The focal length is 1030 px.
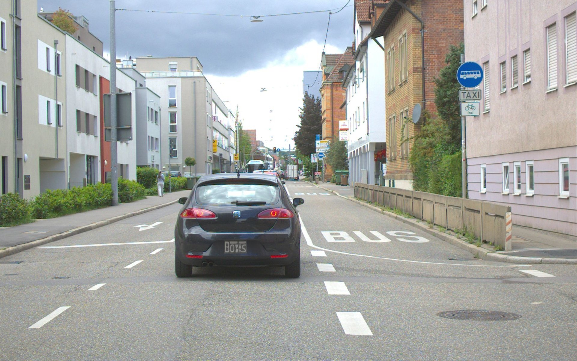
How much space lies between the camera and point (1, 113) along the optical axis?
4431cm

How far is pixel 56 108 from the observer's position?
5502 centimetres

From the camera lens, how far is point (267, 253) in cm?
1318

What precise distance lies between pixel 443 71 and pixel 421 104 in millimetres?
1623

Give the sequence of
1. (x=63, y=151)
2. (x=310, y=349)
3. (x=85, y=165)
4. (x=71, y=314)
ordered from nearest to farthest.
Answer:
(x=310, y=349) → (x=71, y=314) → (x=63, y=151) → (x=85, y=165)

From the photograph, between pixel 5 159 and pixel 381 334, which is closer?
pixel 381 334

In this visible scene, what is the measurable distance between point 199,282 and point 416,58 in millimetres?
32340

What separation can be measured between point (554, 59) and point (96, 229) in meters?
13.8

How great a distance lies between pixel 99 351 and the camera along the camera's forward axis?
342 inches

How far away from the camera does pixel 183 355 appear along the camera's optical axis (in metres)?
8.33

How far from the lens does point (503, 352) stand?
8631mm

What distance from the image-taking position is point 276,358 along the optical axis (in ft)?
27.4

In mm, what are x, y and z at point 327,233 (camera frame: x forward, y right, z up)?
(25471, 1014, -1397)

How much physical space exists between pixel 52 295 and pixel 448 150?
1033 inches

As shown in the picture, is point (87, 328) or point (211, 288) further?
point (211, 288)

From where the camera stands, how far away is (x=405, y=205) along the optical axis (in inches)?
1371

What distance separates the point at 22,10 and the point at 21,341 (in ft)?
135

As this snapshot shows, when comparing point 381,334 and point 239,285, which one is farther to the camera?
point 239,285

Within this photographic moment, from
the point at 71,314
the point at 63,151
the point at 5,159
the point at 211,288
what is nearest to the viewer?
the point at 71,314

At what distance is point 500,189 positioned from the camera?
1096 inches

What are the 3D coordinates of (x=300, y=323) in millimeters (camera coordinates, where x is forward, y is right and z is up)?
(10177, 138, -1441)

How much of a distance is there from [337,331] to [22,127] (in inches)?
1586

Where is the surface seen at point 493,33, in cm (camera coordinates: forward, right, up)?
(2825, 566, 390)
